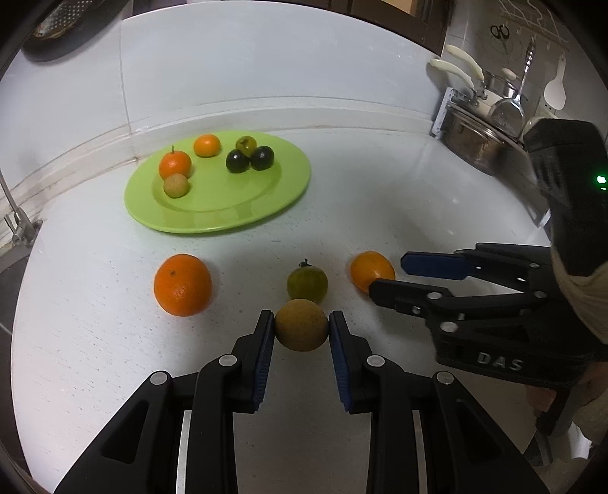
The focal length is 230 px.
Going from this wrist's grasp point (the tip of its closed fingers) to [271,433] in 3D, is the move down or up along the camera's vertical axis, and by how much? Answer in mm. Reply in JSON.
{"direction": "down", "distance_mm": 66}

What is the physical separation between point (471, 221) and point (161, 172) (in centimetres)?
40.6

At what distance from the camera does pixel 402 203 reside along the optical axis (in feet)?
0.866

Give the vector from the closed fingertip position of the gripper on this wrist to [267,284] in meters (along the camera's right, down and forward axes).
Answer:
(-0.025, -0.015, 0.040)

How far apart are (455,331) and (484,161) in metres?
0.593

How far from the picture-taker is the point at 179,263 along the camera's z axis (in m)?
0.132

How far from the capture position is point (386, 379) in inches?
2.62

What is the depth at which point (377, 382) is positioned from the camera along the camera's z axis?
6.8 cm

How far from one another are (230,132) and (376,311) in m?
0.309

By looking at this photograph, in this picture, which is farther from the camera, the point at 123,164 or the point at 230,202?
the point at 123,164

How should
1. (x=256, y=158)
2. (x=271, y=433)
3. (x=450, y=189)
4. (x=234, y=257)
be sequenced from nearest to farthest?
(x=271, y=433) < (x=234, y=257) < (x=256, y=158) < (x=450, y=189)

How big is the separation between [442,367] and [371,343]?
6.3 cm

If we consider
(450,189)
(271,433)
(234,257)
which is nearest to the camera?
(271,433)

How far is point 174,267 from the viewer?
130 millimetres

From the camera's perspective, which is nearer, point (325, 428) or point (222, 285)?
point (325, 428)

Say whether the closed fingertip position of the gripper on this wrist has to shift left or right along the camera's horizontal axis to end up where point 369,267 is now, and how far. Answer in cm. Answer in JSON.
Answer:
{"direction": "right", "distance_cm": 4.8}

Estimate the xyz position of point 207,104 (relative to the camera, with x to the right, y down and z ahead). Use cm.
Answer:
(-14.8, -24.3, 29.0)

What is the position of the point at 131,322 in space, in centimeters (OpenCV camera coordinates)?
(-12.5, 4.8, 13.4)

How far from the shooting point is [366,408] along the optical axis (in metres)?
0.064

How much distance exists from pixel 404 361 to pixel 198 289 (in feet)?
0.477

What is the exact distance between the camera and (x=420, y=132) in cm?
51.2

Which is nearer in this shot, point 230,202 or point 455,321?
point 455,321

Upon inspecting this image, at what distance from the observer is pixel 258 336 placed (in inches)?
3.69

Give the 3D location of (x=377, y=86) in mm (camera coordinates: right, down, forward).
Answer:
(163, -364, 379)

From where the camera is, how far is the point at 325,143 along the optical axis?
1.146 ft

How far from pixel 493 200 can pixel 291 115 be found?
0.425 metres

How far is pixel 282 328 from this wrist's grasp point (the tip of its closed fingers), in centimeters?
2.4
